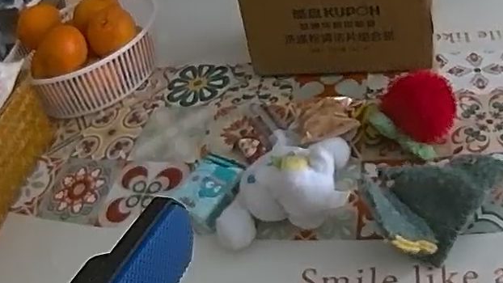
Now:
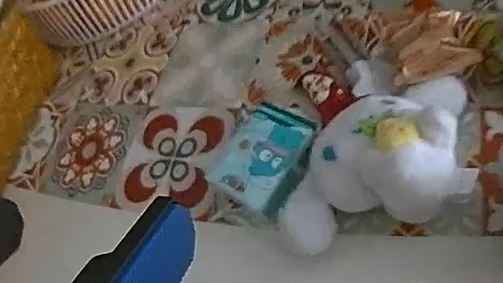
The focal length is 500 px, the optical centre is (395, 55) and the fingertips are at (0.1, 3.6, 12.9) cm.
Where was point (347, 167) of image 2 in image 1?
[262, 186]
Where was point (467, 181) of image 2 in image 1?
[341, 199]
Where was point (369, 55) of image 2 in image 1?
[287, 128]
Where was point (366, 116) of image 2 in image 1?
[276, 156]
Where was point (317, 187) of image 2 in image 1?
[242, 202]
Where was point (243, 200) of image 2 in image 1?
[194, 212]
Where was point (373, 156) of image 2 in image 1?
[278, 177]
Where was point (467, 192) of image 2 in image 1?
[343, 208]
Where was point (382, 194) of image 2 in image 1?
[283, 203]
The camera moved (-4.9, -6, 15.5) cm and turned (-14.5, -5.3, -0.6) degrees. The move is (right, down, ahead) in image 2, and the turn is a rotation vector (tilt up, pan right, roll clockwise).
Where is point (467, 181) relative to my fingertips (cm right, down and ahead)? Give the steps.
Same point in image 1: (341, 199)
Lens distortion: small
Without the rotation = (341, 199) rotated by (14.5, 5.3, 0.6) degrees = (388, 68)
Parallax in y = 68 - 181 = -113 px
Pixels from centre = 68 - 55 = 13 px
Depth = (focal length * move down - pixels from centre * move ahead) / parallax = (500 * (-6) - 13 * 15.5) / (-113) = (-3000 - 201.5) / (-113) = -3201.5 / (-113) = 28.3 cm
Right of the camera ≈ 4.2 cm
Down from the camera ≈ 7.3 cm
From the fingertips = (right, down, depth) - fingertips = (4.2, 7.3, 28.3) - (0.1, 3.6, 12.9) = (4.1, 3.7, 15.4) cm
Would the fingertips close on that exact spot? no
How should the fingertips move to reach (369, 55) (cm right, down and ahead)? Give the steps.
Same point in image 1: (287, 128)
Lens distortion: small
Without the rotation = (287, 128) rotated by (14.5, 5.3, 0.6) degrees = (335, 0)
Parallax in y = 0 - 55 = -55 px
Pixels from centre = 0 - 55 = -55 px
Depth = (focal length * move down - pixels from centre * move ahead) / parallax = (500 * (-6) - (-55) * 15.5) / (-55) = (-3000 - (-852.5)) / (-55) = -2147.5 / (-55) = 39.0 cm
Right of the camera = (x - centre x) * depth / focal length = (369 - 395) * 39.0 / 500 = -2.0 cm
Down from the camera = (y - centre y) * depth / focal length = (55 - 55) * 39.0 / 500 = 0.0 cm
From the fingertips = (right, down, depth) - fingertips = (-2.0, 0.0, 39.0) - (0.1, 3.6, 12.9) = (-2.1, -3.6, 26.1) cm
Would the fingertips close on that exact spot? no
